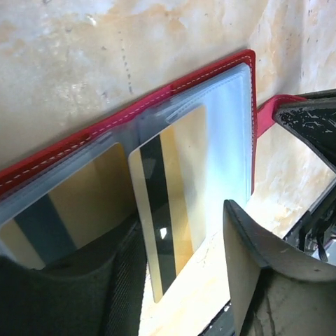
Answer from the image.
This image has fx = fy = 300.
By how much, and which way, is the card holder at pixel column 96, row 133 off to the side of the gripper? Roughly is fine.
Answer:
Close to 0.03 m to the left.
